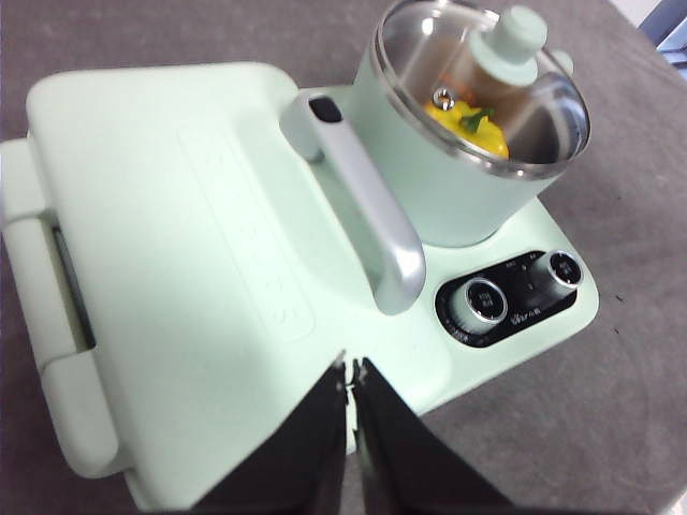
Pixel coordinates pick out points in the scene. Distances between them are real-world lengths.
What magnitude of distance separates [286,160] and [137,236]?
100 millimetres

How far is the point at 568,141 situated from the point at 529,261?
9.2cm

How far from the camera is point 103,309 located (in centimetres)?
22.2

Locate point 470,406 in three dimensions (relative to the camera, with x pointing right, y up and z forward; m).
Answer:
(0.088, -0.110, 0.362)

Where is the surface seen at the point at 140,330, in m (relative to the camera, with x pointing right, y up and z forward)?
(-0.095, -0.033, 0.221)

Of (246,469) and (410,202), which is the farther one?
(410,202)

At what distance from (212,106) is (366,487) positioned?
0.26 m

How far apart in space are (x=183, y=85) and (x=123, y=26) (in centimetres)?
19.1

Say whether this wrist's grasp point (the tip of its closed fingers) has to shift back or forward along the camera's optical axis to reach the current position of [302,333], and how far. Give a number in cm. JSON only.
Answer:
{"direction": "forward", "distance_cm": 12.2}

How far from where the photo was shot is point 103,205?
0.24 meters

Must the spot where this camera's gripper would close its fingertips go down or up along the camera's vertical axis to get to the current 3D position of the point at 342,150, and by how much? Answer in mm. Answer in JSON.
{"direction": "up", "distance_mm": 89}

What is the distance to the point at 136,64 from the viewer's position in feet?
1.36

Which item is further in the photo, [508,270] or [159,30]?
[159,30]

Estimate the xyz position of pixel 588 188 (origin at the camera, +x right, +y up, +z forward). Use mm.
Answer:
(267, 79, 552)

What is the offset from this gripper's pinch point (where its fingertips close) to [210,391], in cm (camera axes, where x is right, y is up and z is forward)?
(-6.4, -3.0, 9.5)

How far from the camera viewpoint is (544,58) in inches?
14.15

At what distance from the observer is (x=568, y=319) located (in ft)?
1.18

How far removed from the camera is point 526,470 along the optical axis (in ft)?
1.15

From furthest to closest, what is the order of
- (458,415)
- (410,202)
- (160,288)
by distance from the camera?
(458,415)
(410,202)
(160,288)

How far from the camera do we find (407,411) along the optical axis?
9.3 centimetres

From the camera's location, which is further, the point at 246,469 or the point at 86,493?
the point at 86,493

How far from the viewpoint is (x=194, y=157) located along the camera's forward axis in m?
0.28

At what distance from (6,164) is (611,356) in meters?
0.47

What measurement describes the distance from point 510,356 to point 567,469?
0.11 m

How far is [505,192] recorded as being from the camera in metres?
0.30

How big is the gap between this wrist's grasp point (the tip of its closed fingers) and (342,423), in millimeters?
22

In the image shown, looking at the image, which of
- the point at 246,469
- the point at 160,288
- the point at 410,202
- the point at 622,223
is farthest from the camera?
the point at 622,223
